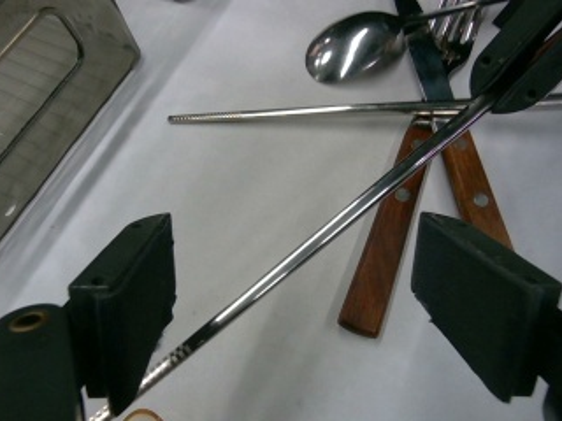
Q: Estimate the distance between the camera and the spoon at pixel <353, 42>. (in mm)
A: Seen from the camera, the spoon at pixel <353, 42> lies at a depth of 204 millimetres.
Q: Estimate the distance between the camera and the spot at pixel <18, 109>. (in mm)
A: Seen from the camera, the spot at pixel <18, 109> lies at a depth of 163 millimetres.
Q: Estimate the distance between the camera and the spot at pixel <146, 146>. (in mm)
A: Seen from the camera, the spot at pixel <146, 146> lies at a depth of 199 millimetres.
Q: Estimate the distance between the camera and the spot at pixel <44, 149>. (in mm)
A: Seen from the camera, the spot at pixel <44, 149> lies at a depth of 184 millimetres.
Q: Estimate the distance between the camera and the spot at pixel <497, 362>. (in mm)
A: Seen from the camera, the spot at pixel <497, 362> lies at a depth of 71 millimetres.
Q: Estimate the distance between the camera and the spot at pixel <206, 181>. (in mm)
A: Seen from the camera, the spot at pixel <206, 181> lies at a depth of 189 millimetres.
